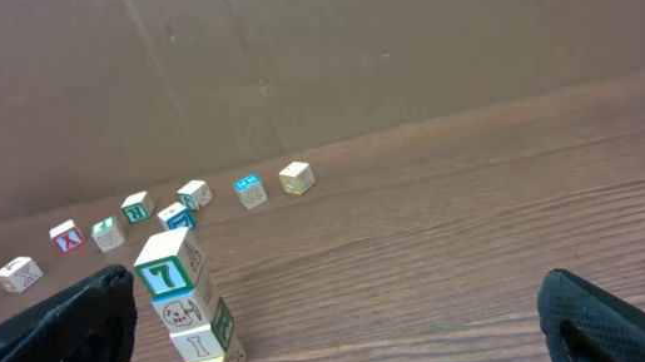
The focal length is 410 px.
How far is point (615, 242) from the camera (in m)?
0.321
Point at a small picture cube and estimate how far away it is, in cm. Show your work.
Pixel: (19, 273)
Edge pixels: (10, 263), (28, 287)
Apparent span = √((28 − 10)² + (287 − 263)²) = 30 px
Physical span ≈ 3.7 cm
Depth = focal length × physical span / apparent span = 410 × 3.7 / 30 = 50.6 cm
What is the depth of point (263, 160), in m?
0.664
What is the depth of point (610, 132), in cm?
46.3
